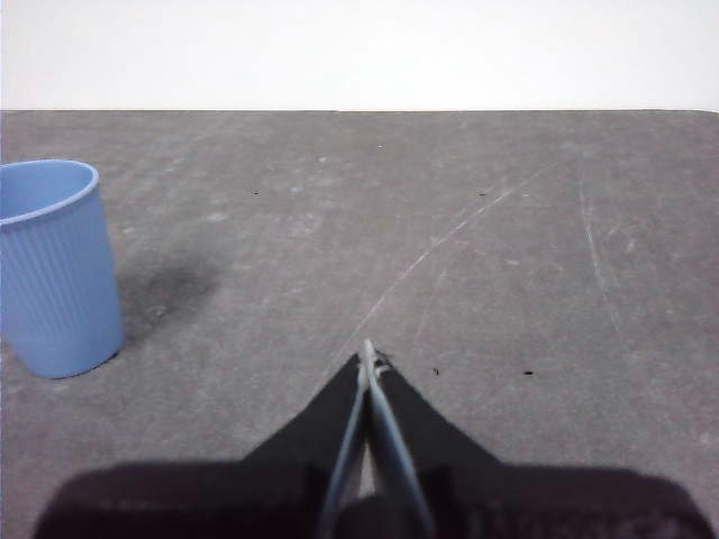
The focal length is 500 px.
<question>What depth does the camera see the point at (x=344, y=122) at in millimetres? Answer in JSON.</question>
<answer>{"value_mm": 670}</answer>
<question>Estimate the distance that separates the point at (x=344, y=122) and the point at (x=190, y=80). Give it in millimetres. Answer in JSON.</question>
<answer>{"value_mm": 229}</answer>
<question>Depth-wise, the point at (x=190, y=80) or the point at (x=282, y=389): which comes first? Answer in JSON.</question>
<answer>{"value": "point at (x=282, y=389)"}</answer>
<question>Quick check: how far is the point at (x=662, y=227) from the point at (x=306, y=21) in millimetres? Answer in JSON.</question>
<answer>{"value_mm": 491}</answer>
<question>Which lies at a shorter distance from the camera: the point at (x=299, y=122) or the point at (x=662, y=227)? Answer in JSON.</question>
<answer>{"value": "point at (x=662, y=227)"}</answer>
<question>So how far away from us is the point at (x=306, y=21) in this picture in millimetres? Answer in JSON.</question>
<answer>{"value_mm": 656}</answer>
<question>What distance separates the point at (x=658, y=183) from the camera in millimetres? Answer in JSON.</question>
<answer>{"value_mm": 493}</answer>
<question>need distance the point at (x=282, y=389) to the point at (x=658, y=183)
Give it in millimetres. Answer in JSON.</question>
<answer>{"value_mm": 418}</answer>
